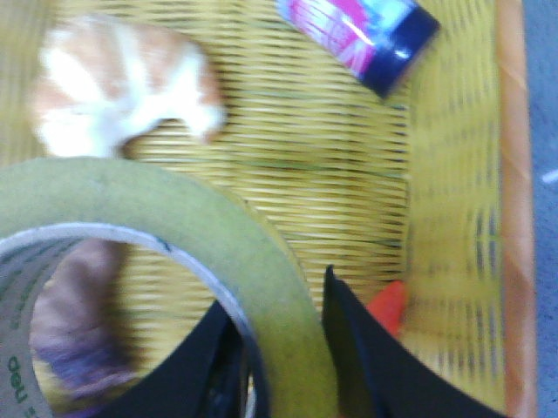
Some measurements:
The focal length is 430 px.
Operator: Let me know whether the yellow basket seen at x=453, y=218 is farther from the camera than 60cm. Return a boolean.
Robot: false
